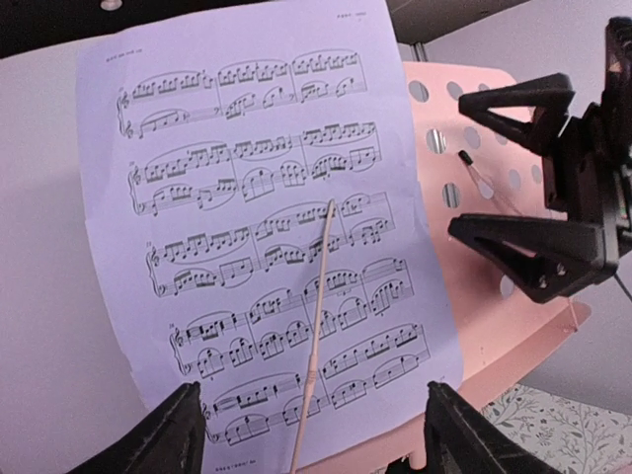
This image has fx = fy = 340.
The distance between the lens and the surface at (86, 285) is 34.7 centimeters.
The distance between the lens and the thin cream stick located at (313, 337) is 19.4 centimeters.
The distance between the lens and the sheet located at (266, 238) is 19.2 centimeters.
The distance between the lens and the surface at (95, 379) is 33.0 centimeters.
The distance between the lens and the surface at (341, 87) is 20.2 centimeters.
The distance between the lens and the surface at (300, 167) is 20.1 centimeters.
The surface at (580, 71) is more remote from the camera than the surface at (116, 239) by 32.2 centimeters.
